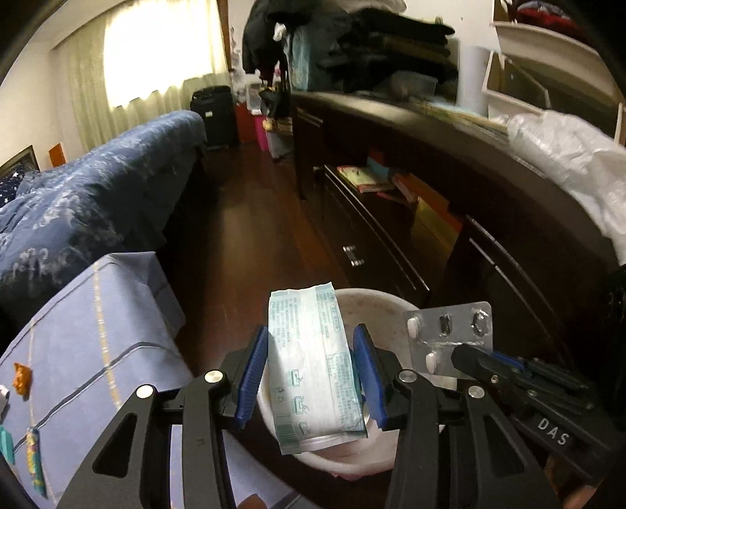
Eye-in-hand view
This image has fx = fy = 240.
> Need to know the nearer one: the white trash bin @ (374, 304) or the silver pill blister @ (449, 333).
The silver pill blister is nearer the lens.
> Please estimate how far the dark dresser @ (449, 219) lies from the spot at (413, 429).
Close to 0.411 m.
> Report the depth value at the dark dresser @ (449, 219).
That's 0.370 m.
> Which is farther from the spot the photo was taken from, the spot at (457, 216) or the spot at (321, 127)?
The spot at (321, 127) is further.
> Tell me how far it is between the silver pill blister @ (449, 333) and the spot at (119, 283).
Approximately 0.339 m.
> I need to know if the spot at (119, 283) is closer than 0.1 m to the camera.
No
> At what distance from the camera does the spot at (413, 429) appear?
0.052 m from the camera.
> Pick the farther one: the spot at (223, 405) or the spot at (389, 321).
The spot at (389, 321), by depth.
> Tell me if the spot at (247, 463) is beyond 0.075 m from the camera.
Yes
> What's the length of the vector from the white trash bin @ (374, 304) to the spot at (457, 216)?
Somewhere around 0.219 m.
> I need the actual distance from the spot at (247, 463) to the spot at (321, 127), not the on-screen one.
Approximately 0.843 m.
